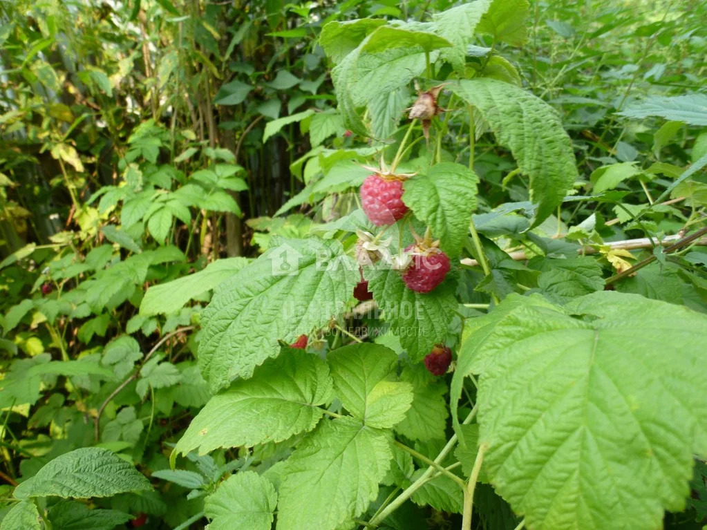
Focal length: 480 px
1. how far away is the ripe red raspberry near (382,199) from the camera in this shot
19.1cm
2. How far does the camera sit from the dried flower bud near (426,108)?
18.5cm
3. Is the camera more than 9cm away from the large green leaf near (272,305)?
yes
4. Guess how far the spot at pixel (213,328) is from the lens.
20.5cm
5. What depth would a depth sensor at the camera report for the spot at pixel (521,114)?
17.8cm
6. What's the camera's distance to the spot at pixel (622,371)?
13.4cm
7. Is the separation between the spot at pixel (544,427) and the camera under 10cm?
no
